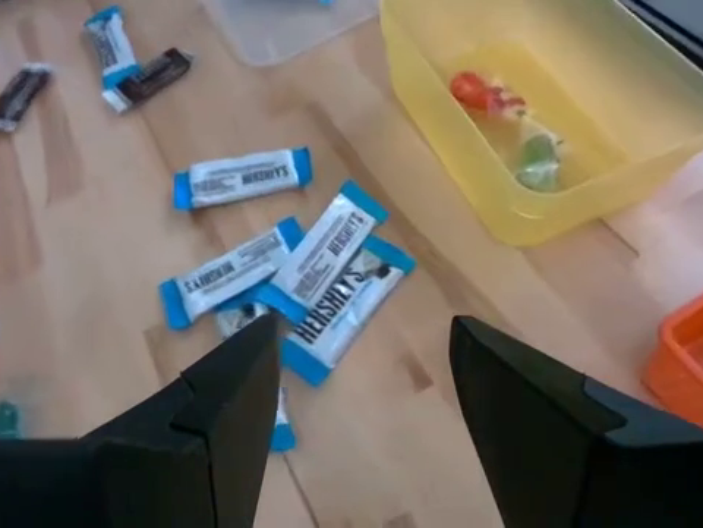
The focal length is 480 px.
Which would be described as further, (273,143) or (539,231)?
(273,143)

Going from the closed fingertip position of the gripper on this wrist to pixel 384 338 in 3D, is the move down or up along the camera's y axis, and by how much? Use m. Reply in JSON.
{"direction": "down", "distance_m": 0.023}

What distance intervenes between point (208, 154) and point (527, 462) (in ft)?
1.021

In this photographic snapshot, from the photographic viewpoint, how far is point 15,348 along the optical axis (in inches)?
10.89

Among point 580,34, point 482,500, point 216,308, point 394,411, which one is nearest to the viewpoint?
point 482,500

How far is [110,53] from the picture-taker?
384 millimetres

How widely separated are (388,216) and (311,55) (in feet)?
0.542

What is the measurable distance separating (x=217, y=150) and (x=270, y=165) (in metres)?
0.051

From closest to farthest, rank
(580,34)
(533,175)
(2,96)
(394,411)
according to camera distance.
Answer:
(394,411) → (533,175) → (580,34) → (2,96)

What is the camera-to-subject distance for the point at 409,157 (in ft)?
1.064

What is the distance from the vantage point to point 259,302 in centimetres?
26.8

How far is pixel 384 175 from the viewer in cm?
31.9

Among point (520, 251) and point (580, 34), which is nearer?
point (520, 251)

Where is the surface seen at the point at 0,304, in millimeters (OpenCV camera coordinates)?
(-222, 26, 291)

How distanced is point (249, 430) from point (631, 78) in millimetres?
321

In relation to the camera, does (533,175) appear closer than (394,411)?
No

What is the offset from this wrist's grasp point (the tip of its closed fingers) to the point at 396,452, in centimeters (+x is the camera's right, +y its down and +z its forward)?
(1.6, 7.6, 12.9)

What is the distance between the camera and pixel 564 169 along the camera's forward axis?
31.1cm

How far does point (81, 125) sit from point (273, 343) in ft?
1.160

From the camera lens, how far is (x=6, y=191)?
334 millimetres

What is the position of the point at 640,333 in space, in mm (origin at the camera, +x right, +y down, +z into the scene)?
(154, 37, 259)

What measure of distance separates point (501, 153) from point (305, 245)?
146 millimetres

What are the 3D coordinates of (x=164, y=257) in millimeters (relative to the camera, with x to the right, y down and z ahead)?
(-119, -4, 300)

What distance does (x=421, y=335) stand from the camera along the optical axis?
266 millimetres

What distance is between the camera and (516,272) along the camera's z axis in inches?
11.04

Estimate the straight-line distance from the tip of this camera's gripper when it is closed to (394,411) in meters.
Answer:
0.151

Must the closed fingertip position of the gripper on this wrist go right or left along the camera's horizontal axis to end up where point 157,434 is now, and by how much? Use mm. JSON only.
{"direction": "left", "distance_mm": 30}
